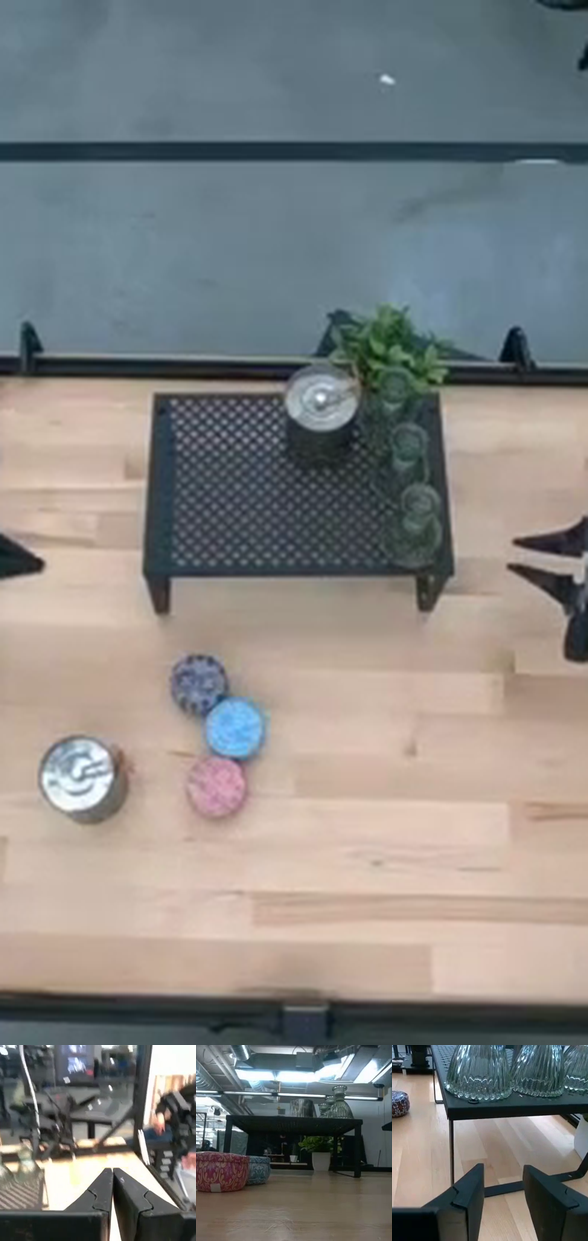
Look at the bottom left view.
[request] Find the depth of the surface at <1, 1092>. A rough figure will do.
[reply] 2.9 m
[request] Give the depth of the surface at <143, 1099> relative to the camera. A rough figure will do.
[reply] 0.7 m
[request] Tell me the distance from the camera to the surface at <172, 1075>. A rough figure will do.
[reply] 2.8 m
[request] Please compare the surface at <154, 1184> and the surface at <128, 1193> and say which is nearer to the camera.
[reply] the surface at <128, 1193>
[request] What's the as-the-crow-flies distance from the surface at <154, 1184> to the surface at <143, 1099>? A rough figure will do.
[reply] 0.3 m
